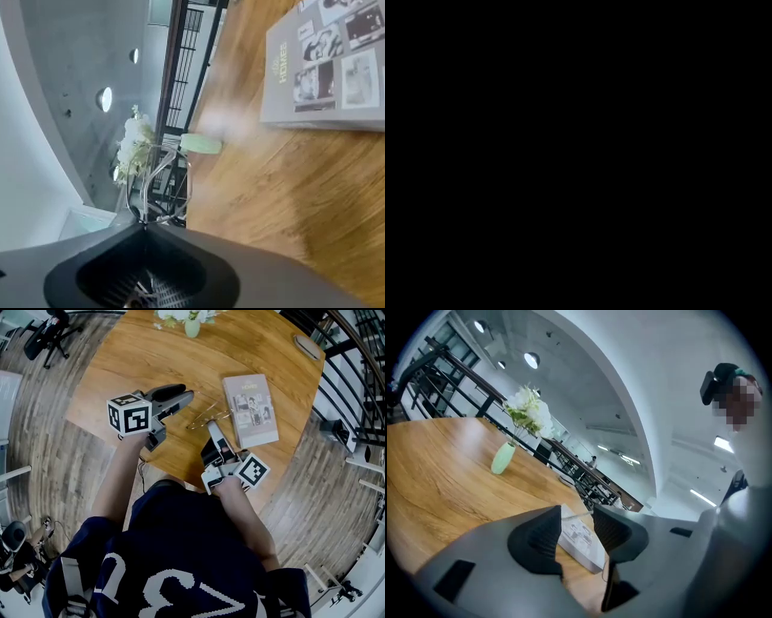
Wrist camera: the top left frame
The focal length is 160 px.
is pixel [28, 196] behind pixel [6, 189] depth-wise
(Y/N) Answer: Y
is pixel [77, 198] behind pixel [249, 63] depth-wise
(Y/N) Answer: Y
is pixel [244, 154] behind pixel [42, 43] depth-wise
(Y/N) Answer: N
Checking: how far is pixel [28, 181] from my camera right now in feet? Round it. Answer: 6
